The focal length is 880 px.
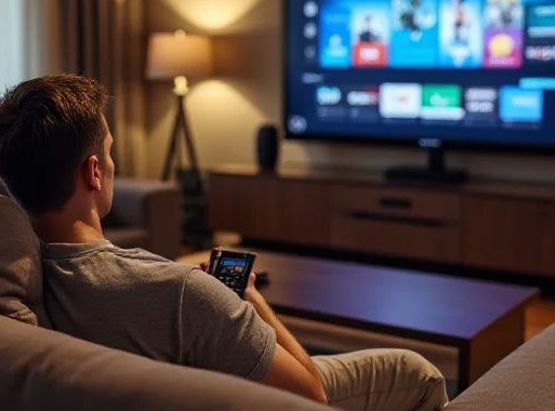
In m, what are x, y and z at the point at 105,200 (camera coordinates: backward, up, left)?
(-1.44, 0.01, 0.28)

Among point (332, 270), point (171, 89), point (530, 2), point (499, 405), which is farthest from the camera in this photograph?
point (171, 89)

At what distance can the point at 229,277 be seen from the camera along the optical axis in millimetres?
1712

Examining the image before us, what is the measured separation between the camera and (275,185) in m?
4.94

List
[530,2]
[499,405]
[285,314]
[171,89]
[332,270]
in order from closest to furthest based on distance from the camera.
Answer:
[499,405] → [285,314] → [332,270] → [530,2] → [171,89]

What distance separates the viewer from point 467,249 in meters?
4.39

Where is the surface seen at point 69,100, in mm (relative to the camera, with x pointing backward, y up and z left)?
(-1321, 160, 316)

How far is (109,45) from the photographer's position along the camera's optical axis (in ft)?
18.1

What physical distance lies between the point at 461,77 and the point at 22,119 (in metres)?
3.56

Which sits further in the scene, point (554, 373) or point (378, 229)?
point (378, 229)

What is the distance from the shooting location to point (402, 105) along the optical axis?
15.7ft

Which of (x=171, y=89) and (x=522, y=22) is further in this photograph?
(x=171, y=89)

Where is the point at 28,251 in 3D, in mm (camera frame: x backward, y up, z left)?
(-1243, -65, 354)

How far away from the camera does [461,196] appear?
437 centimetres

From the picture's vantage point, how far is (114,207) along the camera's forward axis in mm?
3994

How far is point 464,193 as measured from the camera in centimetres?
435

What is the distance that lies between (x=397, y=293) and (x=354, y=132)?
2.21 m

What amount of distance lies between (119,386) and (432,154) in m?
3.89

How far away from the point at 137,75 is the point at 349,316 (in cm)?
363

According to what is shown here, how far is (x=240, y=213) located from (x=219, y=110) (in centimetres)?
86

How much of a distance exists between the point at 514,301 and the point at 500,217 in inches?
60.8

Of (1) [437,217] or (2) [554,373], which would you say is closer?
(2) [554,373]

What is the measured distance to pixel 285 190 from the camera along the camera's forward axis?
4.91 metres
